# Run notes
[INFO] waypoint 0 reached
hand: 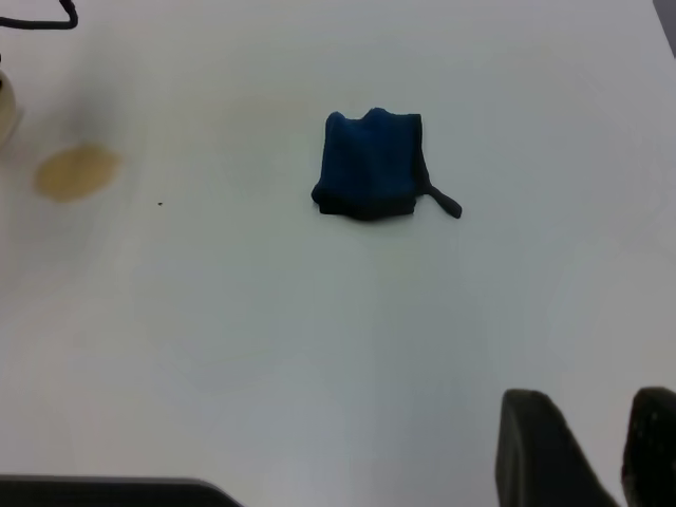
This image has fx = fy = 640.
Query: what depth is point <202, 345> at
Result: 20.2 inches
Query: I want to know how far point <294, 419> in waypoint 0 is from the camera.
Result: 18.9 inches
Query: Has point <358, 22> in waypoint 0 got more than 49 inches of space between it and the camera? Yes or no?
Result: no
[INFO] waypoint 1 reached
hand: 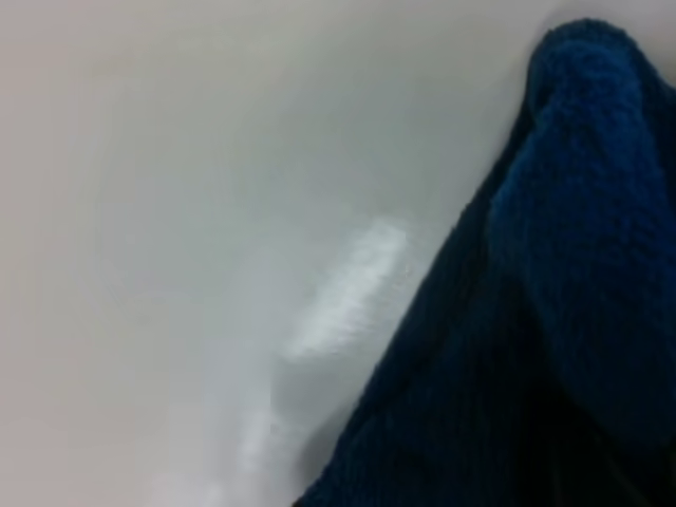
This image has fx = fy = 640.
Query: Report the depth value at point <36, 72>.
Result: 5.1 inches
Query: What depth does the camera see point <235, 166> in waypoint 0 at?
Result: 24.2 inches
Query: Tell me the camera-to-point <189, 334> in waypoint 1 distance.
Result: 5.3 inches
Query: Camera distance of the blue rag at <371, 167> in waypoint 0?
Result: 23.3 inches
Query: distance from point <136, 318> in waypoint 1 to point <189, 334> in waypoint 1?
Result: 0.4 inches
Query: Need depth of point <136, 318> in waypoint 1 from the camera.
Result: 5.3 inches
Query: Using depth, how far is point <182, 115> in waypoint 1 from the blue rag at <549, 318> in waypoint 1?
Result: 3.1 inches
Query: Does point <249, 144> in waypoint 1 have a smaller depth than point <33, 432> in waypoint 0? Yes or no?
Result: yes
